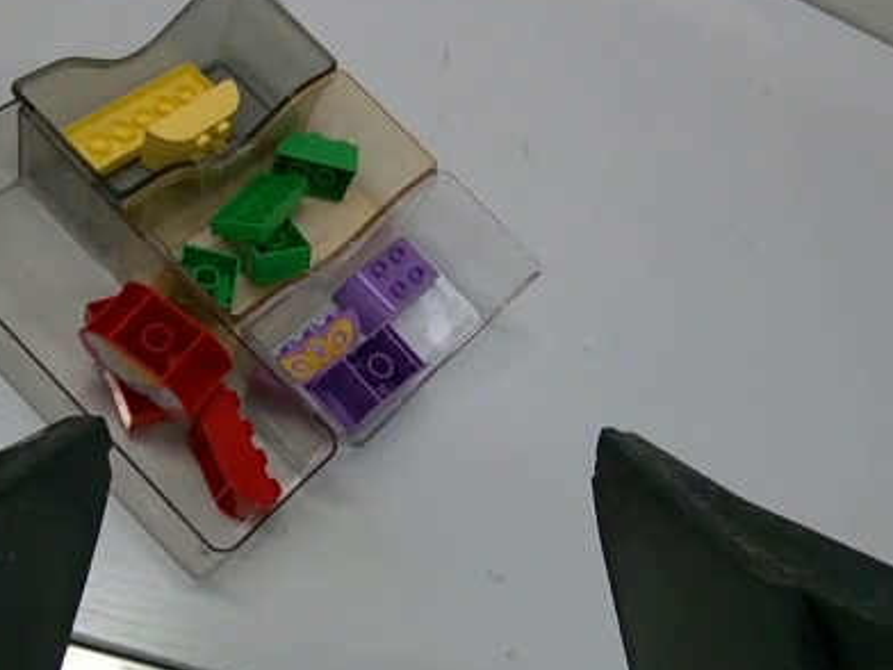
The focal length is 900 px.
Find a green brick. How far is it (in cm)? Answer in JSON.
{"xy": [308, 156], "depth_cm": 50.4}
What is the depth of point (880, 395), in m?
0.63
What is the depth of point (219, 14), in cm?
51.3
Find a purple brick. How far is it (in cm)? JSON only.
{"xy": [395, 274], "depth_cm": 50.5}
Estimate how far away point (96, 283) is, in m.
0.47
